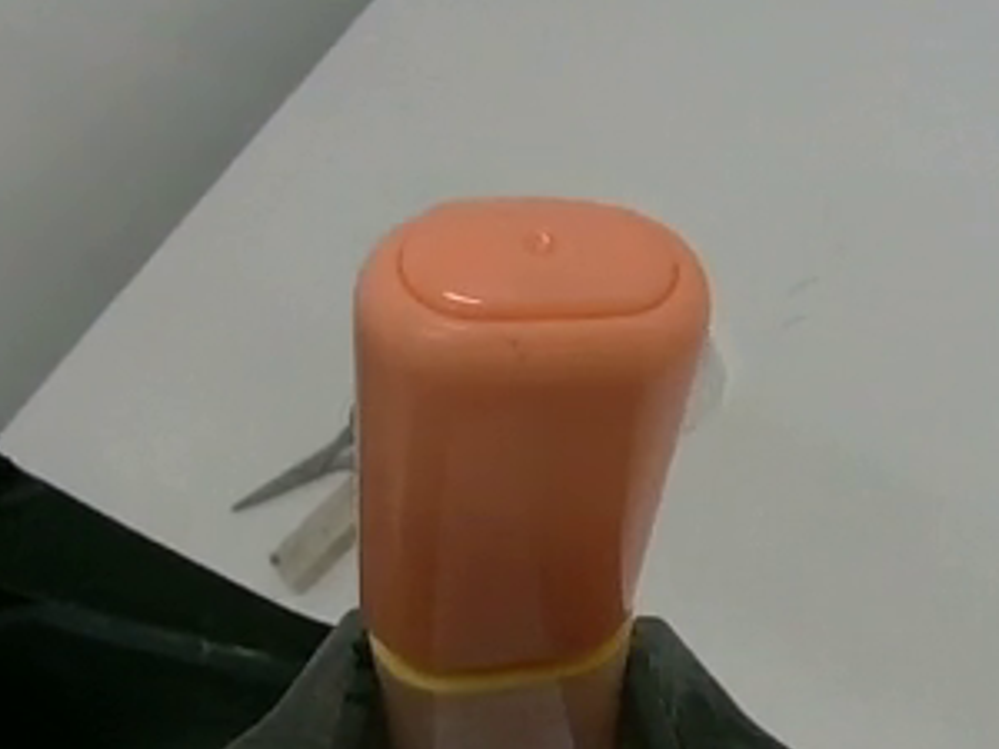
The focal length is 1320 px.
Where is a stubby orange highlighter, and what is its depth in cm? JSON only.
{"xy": [527, 327], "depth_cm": 8.4}
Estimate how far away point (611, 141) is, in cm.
59.5
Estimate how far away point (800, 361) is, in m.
0.49
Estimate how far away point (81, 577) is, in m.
0.15
